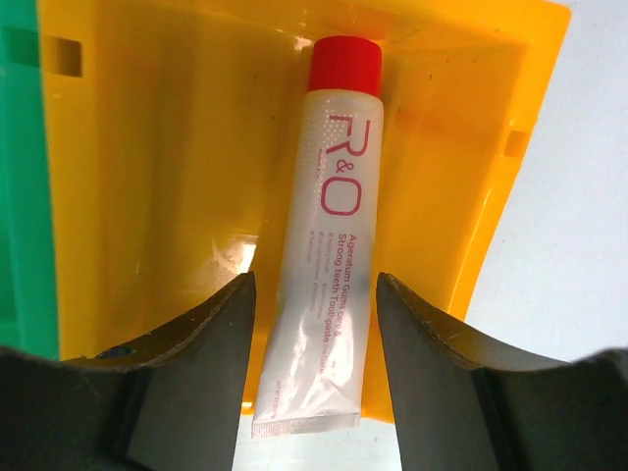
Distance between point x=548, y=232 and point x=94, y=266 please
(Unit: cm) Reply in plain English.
Point x=94, y=266 lies at a distance from point x=548, y=232 of about 22.7 cm.

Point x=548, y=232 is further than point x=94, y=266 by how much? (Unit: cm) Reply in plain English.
Compared with point x=94, y=266, point x=548, y=232 is farther from the lens by 12.0 cm.

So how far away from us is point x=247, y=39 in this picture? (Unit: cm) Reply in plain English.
Relative to the camera, point x=247, y=39 sits at a depth of 15.4 cm.

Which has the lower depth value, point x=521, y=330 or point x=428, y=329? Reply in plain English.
Looking at point x=521, y=330 and point x=428, y=329, what sits nearer the lens is point x=428, y=329.

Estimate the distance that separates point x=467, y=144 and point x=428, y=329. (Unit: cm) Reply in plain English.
The Euclidean distance from point x=467, y=144 to point x=428, y=329 measures 6.1 cm.

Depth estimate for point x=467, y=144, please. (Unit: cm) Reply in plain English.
The photo places point x=467, y=144 at a depth of 11.8 cm.

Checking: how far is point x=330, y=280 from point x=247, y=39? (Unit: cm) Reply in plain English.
Measured point to point, point x=330, y=280 and point x=247, y=39 are 10.2 cm apart.

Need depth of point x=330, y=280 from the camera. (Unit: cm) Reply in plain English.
In camera coordinates, point x=330, y=280 has a depth of 14.9 cm.

